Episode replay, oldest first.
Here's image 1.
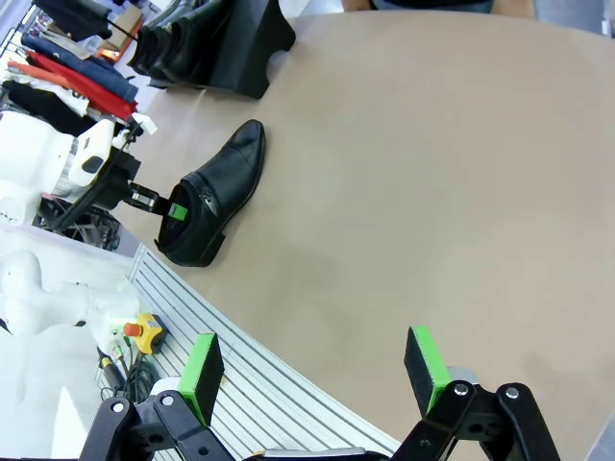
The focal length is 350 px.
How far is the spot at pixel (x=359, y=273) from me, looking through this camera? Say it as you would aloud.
Forty-three centimetres.
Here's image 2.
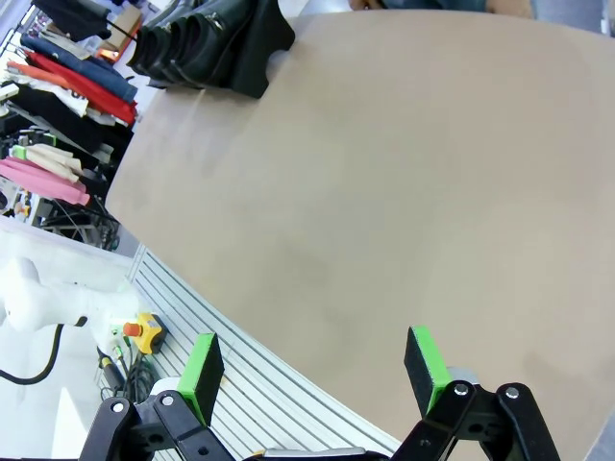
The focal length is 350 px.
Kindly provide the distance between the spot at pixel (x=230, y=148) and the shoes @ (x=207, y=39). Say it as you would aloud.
Twenty-two centimetres.
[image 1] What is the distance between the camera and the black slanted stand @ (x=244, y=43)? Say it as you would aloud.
Fifty-eight centimetres.
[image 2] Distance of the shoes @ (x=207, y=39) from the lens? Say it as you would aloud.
Fifty-three centimetres.
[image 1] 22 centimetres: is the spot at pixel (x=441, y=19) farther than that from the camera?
Yes.
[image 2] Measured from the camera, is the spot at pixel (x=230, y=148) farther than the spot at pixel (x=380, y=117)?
Yes.
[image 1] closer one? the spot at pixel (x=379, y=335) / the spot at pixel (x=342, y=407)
The spot at pixel (x=379, y=335).
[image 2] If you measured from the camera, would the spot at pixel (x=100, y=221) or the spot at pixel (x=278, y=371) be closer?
The spot at pixel (x=278, y=371).
